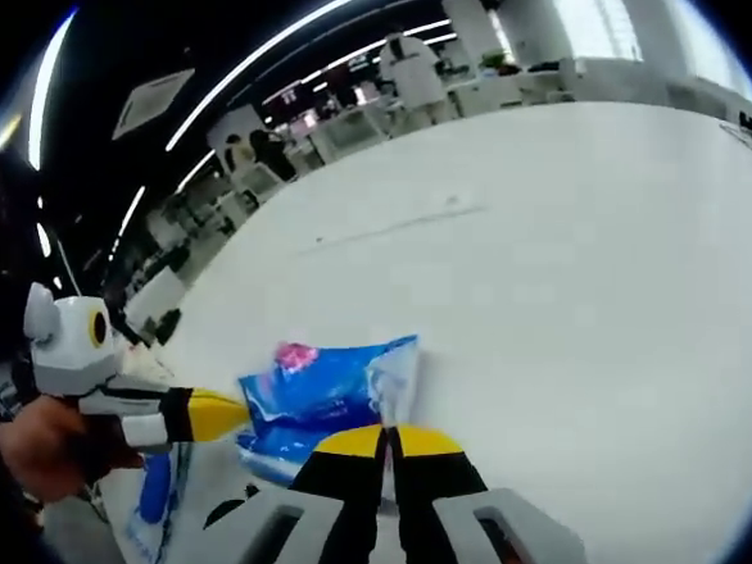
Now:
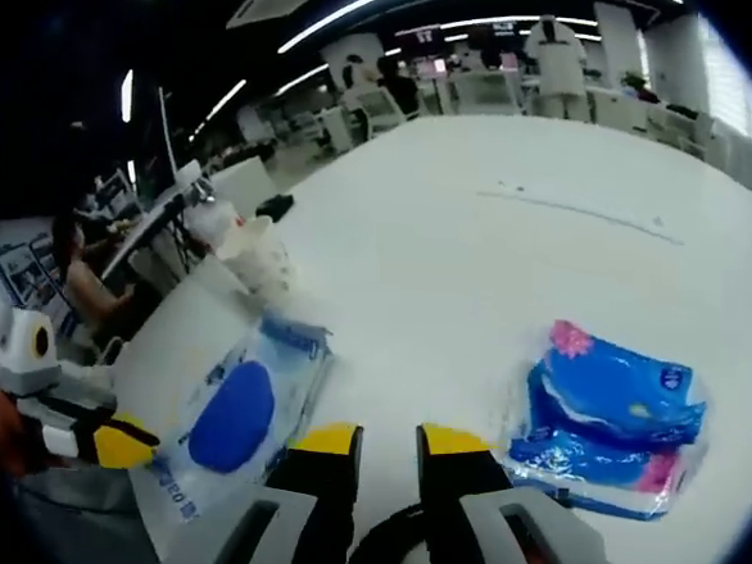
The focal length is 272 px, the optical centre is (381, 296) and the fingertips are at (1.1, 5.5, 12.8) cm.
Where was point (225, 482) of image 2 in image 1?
[157, 528]
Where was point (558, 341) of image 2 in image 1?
[284, 360]
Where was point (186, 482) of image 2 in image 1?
[141, 535]
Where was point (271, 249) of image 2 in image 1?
[147, 365]
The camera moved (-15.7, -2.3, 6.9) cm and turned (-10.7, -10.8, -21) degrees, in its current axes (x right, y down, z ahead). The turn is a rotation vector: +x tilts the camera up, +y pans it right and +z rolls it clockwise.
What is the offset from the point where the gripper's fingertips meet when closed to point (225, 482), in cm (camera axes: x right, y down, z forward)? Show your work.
Match in image 1: (157, 528)
Lens distortion: too large to triangulate
Estimated depth ≈ 14.3 cm
Right of the camera ≈ -11.7 cm
Down from the camera ≈ 14.0 cm
From the fingertips = (right, down, depth) − fingertips = (-11.7, 14.0, 14.3) − (1.1, 5.5, 12.8) = (-12.8, 8.5, 1.5) cm
Is that point where the fingertips would close? no
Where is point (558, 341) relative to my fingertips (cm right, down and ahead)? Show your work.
Match in image 1: (284, 360)
Lens distortion: too large to triangulate
Estimated depth ≈ 15.1 cm
Right of the camera ≈ 11.8 cm
Down from the camera ≈ 3.0 cm
From the fingertips = (right, down, depth) − fingertips = (11.8, 3.0, 15.1) − (1.1, 5.5, 12.8) = (10.7, -2.5, 2.3) cm
Is that point where the fingertips would close? no
